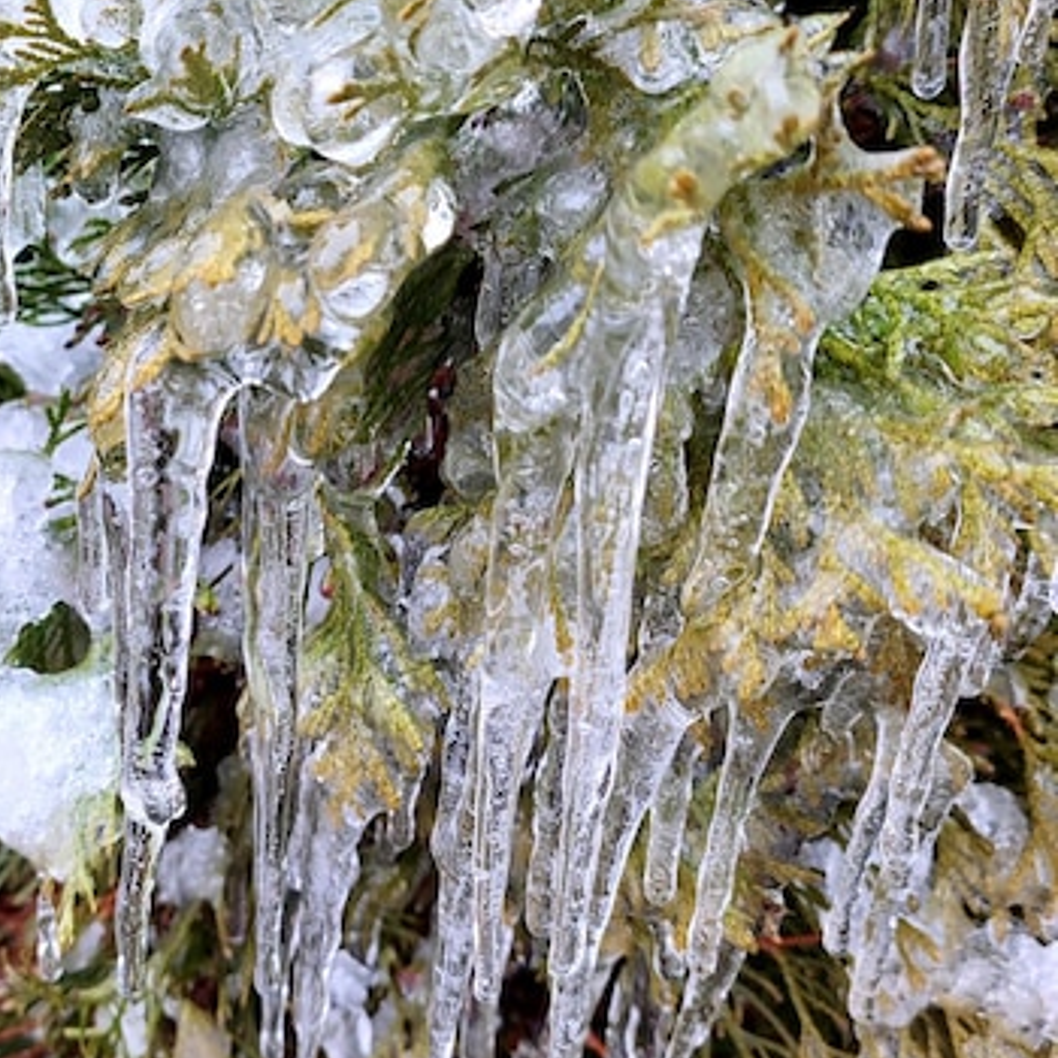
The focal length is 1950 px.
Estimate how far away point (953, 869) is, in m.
0.571
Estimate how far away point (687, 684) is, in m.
0.454
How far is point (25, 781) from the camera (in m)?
0.537
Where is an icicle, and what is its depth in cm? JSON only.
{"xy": [624, 436], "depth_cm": 39.6}
